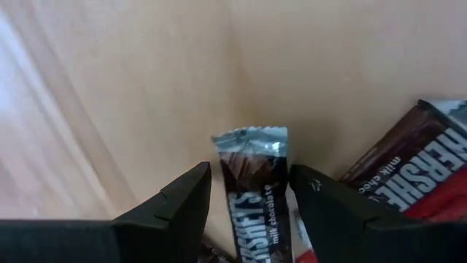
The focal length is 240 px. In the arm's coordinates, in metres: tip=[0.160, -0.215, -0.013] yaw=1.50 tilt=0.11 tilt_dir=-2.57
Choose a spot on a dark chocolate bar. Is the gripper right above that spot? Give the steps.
Dark chocolate bar: at (255, 191)
Spot straight below the gripper: (256, 174)
Offset right in the picture: about -0.001 m
Offset up in the picture: about -0.001 m
Picture right, in the arm's axes = (cos(yaw), sin(yaw)) = (cos(1.50), sin(1.50)) = (0.071, 0.997)
Picture up, in the arm's axes = (-sin(yaw), cos(yaw)) = (-0.997, 0.071)
Move = offset right * picture right + offset up * picture up = -0.001 * (0.071, 0.997) + (-0.001) * (-0.997, 0.071) = (0.001, -0.001) m
New position = tip + move = (0.160, -0.215) + (0.001, -0.001) = (0.161, -0.216) m
Distance to move = sqrt(0.001^2 + (-0.001)^2) = 0.001 m
Lined up (within 0.02 m)? 0.001 < 0.02, so yes
